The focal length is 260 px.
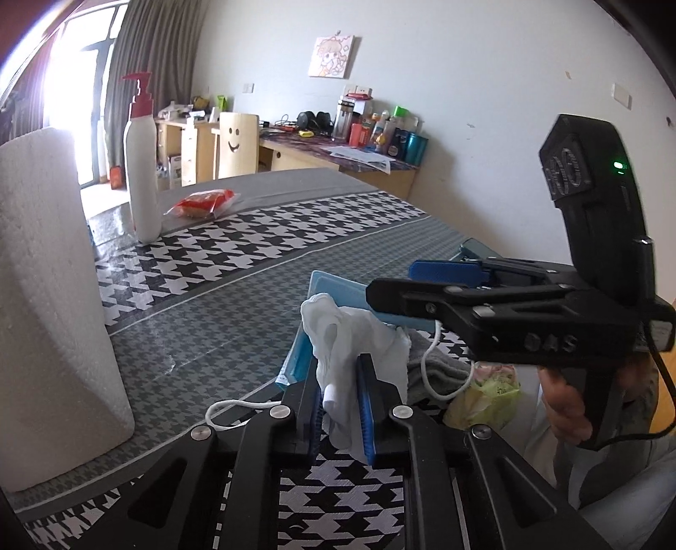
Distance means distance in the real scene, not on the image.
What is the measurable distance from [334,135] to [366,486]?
50.68 inches

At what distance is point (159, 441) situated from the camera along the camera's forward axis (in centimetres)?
10.7

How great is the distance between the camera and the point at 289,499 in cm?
10.5

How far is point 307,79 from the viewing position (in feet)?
3.924

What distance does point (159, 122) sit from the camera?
167.5cm

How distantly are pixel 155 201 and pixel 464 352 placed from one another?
354 millimetres

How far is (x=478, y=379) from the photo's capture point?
0.566 ft

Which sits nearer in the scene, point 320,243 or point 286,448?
point 286,448

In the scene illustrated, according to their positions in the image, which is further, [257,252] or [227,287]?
[257,252]

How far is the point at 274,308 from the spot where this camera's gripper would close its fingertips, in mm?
100

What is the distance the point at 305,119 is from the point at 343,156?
1.803 feet

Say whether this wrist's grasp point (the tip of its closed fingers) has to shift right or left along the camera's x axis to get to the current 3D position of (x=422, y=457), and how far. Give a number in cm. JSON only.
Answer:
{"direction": "right", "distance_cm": 2.2}

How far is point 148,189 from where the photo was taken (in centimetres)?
20.3

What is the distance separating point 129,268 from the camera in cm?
20.1

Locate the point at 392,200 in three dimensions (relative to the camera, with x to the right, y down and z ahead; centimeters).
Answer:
(10.8, -19.6, 50.6)

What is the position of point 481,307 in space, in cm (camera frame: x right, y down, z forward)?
(5.4, 0.5, 8.9)

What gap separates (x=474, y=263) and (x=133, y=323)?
26.0 centimetres

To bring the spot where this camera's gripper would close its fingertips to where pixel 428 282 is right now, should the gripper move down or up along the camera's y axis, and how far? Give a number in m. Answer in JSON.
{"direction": "up", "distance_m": 0.040}

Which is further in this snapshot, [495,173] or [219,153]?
[219,153]

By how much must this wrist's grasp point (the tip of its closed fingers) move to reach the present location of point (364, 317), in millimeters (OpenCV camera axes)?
(12, -24, 0)

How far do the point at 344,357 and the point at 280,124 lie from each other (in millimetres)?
1496

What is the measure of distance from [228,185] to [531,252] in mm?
1121

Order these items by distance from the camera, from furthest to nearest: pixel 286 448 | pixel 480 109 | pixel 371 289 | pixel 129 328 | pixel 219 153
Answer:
pixel 219 153 > pixel 480 109 > pixel 129 328 > pixel 371 289 > pixel 286 448

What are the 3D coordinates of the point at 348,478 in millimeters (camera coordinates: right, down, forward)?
(5, 104, 122)

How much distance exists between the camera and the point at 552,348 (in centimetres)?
6.3

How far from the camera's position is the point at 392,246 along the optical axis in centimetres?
34.1

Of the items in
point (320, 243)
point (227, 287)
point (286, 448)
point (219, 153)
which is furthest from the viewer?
point (219, 153)
